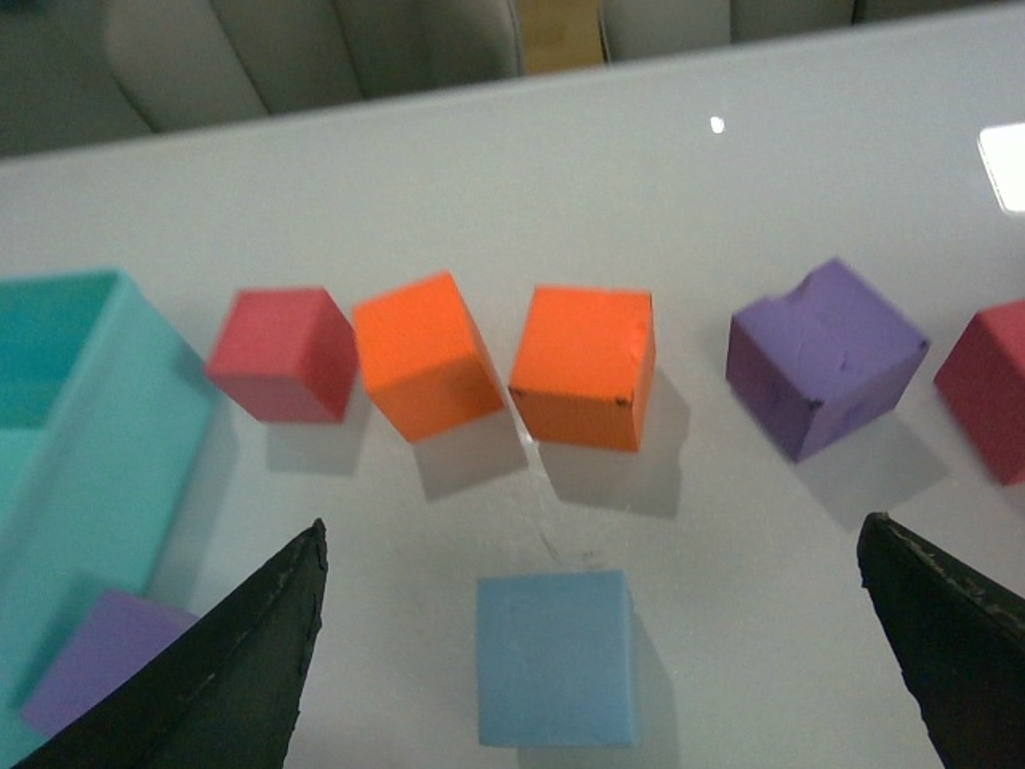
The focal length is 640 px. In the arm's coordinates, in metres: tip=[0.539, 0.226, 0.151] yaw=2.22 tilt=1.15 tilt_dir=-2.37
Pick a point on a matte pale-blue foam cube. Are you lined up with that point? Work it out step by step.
Matte pale-blue foam cube: pixel (553, 632)
Spot straight below the gripper: (659, 728)
Error right in the image ≈ -0.033 m
Error up in the image ≈ 0.025 m
Image right, in the arm's axes = (cos(yaw), sin(yaw)) = (cos(2.22), sin(2.22)) = (-0.605, 0.797)
Image up, in the arm's axes = (-sin(yaw), cos(yaw)) = (-0.797, -0.605)
Move = error right × image right + error up × image up = -0.033 × (-0.605, 0.797) + 0.025 × (-0.797, -0.605) = (0.000, -0.041) m
New position = tip + move = (0.539, 0.226) + (0.000, -0.041) = (0.539, 0.185) m
Distance to move = √(0.000² + (-0.041)²) = 0.041 m
Lined up (within 0.02 m)? 0.041 ≥ 0.02, so no
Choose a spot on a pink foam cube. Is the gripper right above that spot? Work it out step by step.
Pink foam cube: pixel (282, 361)
Spot straight below the gripper: (659, 728)
Error right in the image ≈ -0.176 m
Error up in the image ≈ 0.172 m
Image right, in the arm's axes = (cos(yaw), sin(yaw)) = (cos(2.22), sin(2.22)) = (-0.605, 0.797)
Image up, in the arm's axes = (-sin(yaw), cos(yaw)) = (-0.797, -0.605)
Move = error right × image right + error up × image up = -0.176 × (-0.605, 0.797) + 0.172 × (-0.797, -0.605) = (-0.031, -0.244) m
New position = tip + move = (0.539, 0.226) + (-0.031, -0.244) = (0.508, -0.018) m
Distance to move = √((-0.031)² + (-0.244)²) = 0.246 m
Lined up (within 0.02 m)? 0.246 ≥ 0.02, so no
